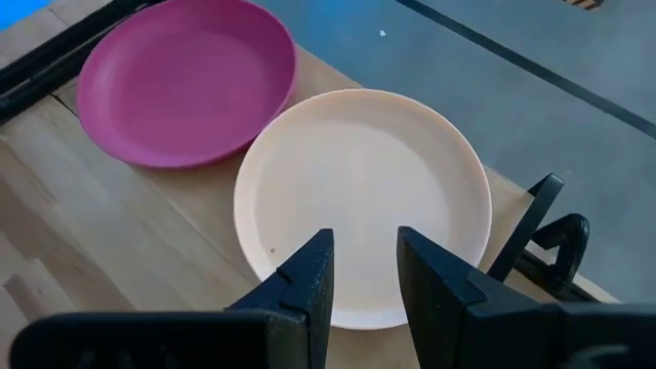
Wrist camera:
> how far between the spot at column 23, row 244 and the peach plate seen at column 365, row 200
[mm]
~442mm
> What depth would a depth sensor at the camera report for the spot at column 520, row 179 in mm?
~1389mm
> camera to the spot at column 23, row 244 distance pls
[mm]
~411mm
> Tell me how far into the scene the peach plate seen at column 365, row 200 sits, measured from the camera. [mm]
~270mm
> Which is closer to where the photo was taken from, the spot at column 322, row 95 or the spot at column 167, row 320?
the spot at column 167, row 320
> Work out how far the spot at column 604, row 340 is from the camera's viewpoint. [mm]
~35mm
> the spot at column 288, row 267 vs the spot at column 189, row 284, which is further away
the spot at column 189, row 284
